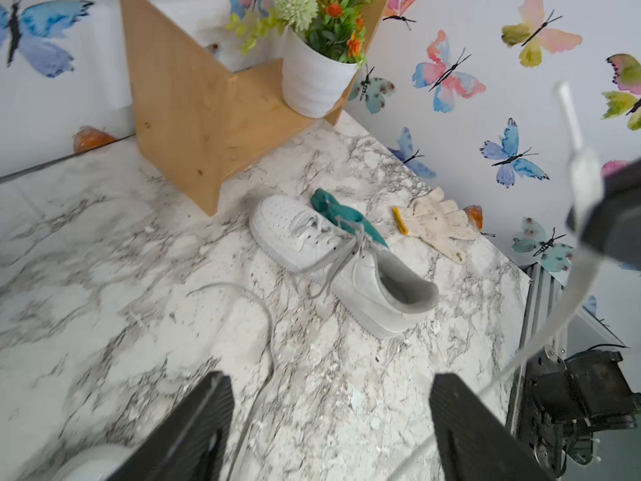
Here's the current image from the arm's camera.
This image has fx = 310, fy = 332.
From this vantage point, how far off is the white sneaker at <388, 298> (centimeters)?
It's 39.3 centimeters away.
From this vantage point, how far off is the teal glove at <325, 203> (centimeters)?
It's 52.2 centimeters away.
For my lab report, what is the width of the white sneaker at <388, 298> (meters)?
Roughly 0.092 meters.
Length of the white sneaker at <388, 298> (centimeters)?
It's about 26.3 centimeters long.
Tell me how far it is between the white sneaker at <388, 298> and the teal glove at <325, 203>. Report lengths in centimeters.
They're about 19.4 centimeters apart.
